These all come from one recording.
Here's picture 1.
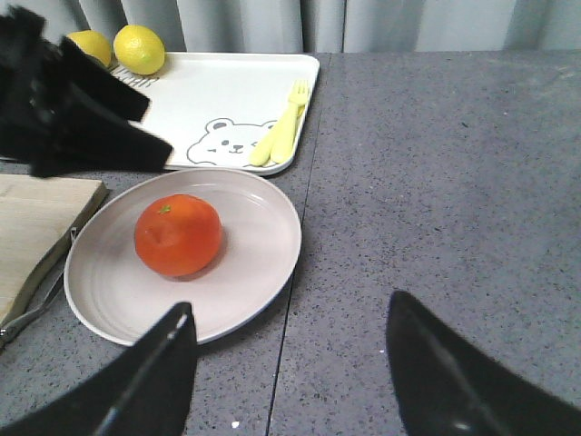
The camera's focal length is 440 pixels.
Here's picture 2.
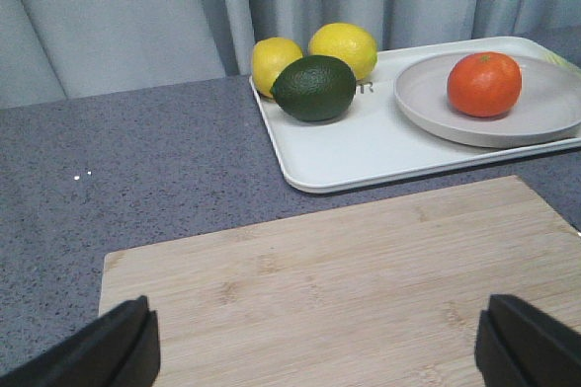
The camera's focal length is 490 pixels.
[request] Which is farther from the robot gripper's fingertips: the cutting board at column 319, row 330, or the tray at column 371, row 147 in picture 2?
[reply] tray
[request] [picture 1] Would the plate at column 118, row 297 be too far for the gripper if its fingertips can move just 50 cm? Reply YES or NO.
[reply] NO
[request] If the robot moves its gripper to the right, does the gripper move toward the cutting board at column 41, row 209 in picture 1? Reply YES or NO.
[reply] NO
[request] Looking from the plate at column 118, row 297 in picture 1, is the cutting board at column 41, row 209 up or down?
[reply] up
